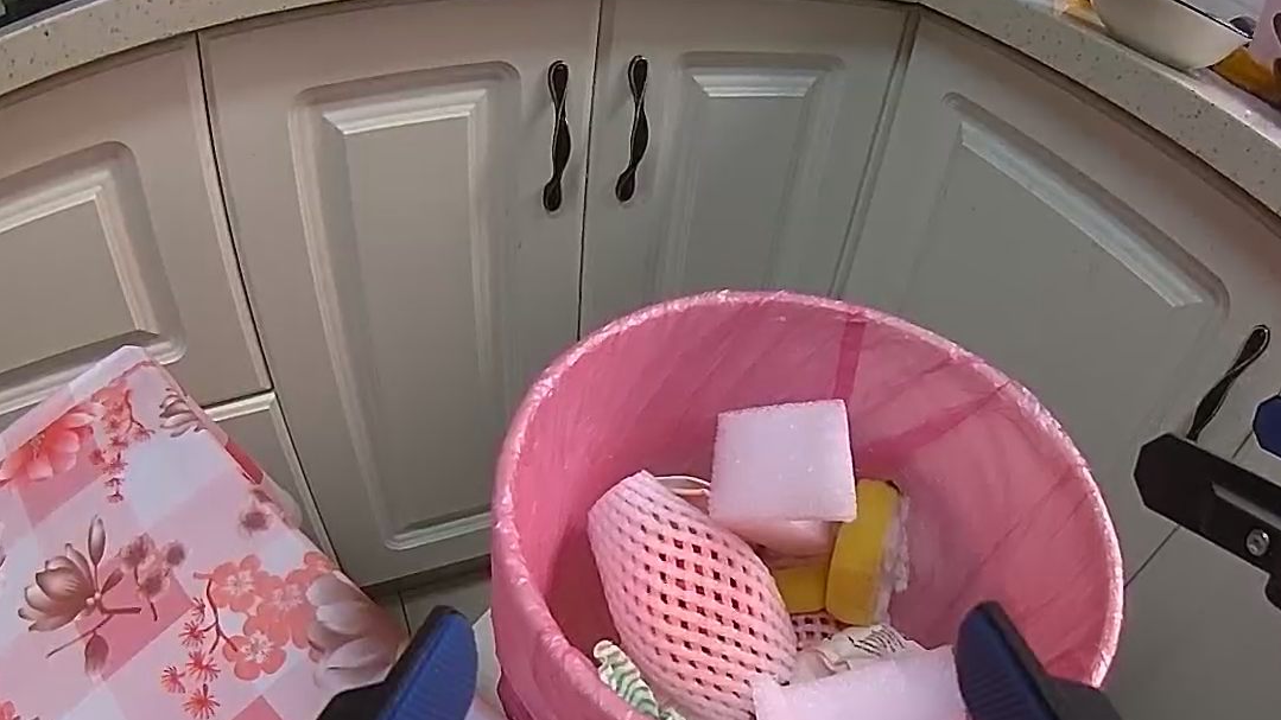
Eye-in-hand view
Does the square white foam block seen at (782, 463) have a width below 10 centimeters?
yes
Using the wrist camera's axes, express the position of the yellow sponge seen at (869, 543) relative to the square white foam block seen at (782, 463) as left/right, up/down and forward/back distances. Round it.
4 centimeters right; 4 centimeters down; 3 centimeters forward
